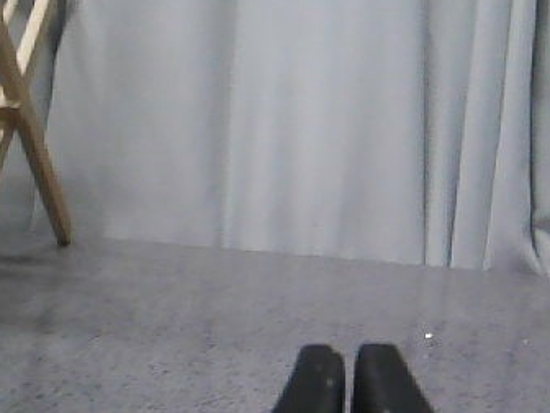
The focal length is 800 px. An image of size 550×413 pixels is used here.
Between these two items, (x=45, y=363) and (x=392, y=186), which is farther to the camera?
(x=392, y=186)

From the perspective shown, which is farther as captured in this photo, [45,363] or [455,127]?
[455,127]

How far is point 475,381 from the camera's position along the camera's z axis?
50.6 cm

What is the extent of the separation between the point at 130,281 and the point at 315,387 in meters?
0.583

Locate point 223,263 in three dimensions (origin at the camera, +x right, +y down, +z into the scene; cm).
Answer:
(-4.6, 5.0, 73.4)

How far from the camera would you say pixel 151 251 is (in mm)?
760

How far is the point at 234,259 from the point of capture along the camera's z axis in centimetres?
74.9

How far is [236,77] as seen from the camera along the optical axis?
2.575 ft

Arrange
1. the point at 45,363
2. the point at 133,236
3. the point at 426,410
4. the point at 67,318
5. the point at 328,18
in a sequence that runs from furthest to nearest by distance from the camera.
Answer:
1. the point at 133,236
2. the point at 328,18
3. the point at 67,318
4. the point at 45,363
5. the point at 426,410

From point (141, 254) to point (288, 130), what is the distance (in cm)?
18.1

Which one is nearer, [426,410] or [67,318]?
[426,410]

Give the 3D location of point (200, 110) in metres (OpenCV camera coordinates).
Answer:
(-0.070, -0.091, 0.771)

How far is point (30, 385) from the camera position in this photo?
1.529ft

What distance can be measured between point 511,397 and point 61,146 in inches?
18.90

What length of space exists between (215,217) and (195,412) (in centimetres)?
36.9

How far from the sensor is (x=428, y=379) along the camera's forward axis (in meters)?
0.505

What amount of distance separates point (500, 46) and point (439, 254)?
20.9 centimetres

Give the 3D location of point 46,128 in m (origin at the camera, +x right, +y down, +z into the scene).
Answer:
(-0.211, -0.073, 0.774)

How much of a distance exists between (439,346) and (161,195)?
0.334 meters

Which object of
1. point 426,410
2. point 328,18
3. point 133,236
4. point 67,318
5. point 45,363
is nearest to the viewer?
point 426,410

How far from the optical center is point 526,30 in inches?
27.98

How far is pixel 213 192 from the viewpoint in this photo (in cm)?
79.3

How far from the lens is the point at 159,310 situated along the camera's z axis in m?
0.603
